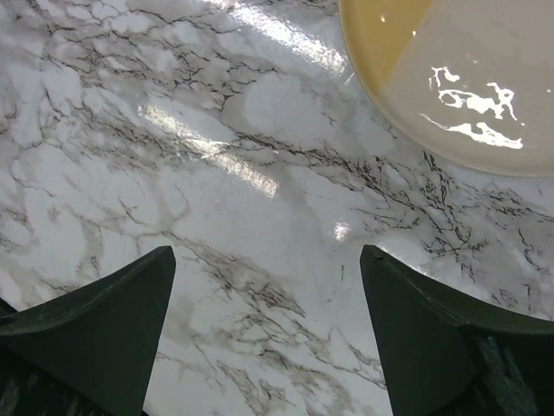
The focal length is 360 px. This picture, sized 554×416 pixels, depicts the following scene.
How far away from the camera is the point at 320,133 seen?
0.792ft

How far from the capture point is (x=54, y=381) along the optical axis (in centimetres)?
7.2

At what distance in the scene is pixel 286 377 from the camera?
0.300 m

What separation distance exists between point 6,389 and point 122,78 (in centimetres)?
26.6

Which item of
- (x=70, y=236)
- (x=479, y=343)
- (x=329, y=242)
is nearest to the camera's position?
(x=479, y=343)

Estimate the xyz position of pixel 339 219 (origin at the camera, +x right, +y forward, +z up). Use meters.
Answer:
(0.044, 0.252, -0.008)

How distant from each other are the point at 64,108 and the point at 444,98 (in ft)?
0.977

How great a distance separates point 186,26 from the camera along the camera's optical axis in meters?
0.252

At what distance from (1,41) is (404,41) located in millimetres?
332

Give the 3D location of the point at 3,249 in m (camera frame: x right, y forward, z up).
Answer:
(-0.289, 0.375, -0.044)

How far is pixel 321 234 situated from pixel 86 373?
0.192 meters

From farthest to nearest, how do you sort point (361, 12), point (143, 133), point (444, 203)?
point (143, 133) > point (444, 203) > point (361, 12)

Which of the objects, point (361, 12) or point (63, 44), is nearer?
point (361, 12)

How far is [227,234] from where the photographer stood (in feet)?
0.930

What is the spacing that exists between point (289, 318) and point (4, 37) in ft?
1.110

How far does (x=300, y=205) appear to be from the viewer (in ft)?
0.848

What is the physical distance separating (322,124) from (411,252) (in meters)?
0.105

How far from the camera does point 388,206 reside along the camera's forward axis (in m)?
0.239

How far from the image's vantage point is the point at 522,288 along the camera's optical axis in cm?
22.5

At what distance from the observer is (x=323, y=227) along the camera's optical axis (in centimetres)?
25.7

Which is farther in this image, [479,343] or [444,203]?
[444,203]

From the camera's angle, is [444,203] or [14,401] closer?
[14,401]

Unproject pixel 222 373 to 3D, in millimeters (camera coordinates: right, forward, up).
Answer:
(-50, 321, -150)
